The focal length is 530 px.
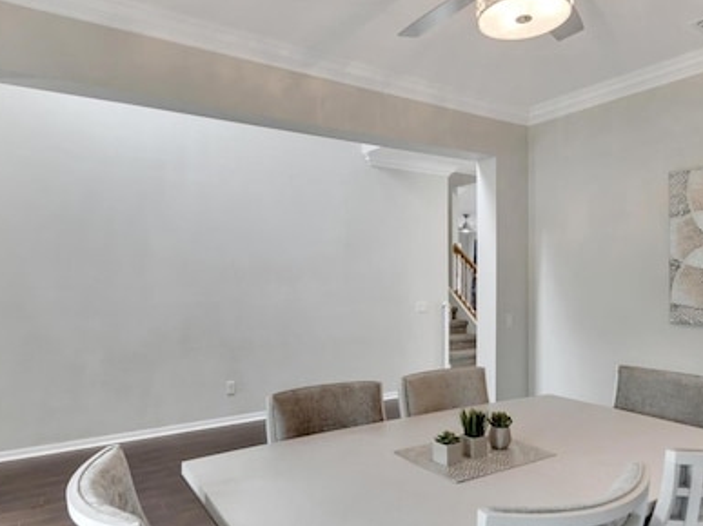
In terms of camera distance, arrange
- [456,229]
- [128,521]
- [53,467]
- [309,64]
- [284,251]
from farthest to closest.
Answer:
[456,229], [284,251], [53,467], [309,64], [128,521]

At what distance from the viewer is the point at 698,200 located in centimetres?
317

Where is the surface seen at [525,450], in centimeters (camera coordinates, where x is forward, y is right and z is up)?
(191, 64, -68)

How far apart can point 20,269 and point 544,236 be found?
13.6ft

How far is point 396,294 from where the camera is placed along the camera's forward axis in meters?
6.11

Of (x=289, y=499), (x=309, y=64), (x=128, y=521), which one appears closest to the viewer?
(x=128, y=521)

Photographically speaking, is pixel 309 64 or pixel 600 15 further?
pixel 309 64

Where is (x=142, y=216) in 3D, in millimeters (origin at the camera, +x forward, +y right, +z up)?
(4726, -1814, 410)

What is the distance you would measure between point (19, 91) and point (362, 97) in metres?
2.78

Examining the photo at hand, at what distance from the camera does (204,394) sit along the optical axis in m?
4.97

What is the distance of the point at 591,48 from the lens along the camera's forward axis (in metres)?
3.11

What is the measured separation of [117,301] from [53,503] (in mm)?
1671

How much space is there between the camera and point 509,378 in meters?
4.22

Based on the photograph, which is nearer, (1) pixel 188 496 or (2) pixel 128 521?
(2) pixel 128 521

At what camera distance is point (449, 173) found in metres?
6.41

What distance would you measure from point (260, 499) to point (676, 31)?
3182 millimetres

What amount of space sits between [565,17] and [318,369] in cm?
441

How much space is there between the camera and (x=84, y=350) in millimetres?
4485

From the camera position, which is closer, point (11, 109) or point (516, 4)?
point (516, 4)

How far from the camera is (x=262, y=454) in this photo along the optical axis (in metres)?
1.93

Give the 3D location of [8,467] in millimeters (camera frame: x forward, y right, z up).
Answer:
(4065, -2509, -1498)

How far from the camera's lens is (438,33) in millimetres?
2928

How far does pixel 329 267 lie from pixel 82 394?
2.52 metres
